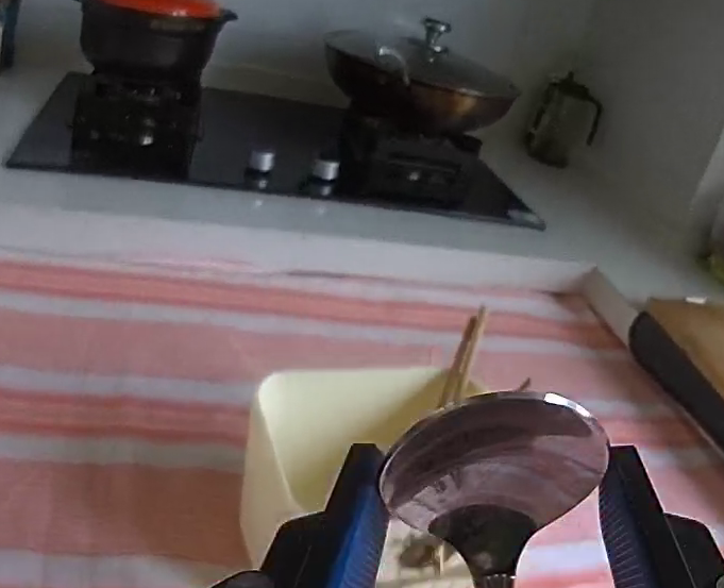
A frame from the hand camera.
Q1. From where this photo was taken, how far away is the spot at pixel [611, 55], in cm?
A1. Roughly 119.6 cm.

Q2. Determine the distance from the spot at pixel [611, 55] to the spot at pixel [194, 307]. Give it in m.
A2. Approximately 0.988 m.

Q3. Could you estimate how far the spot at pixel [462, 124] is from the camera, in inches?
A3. It's 37.5 in away.

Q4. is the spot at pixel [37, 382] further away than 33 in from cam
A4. No.

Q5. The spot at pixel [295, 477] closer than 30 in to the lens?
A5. Yes.

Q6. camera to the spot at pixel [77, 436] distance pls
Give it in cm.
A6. Somewhere near 47.8 cm.

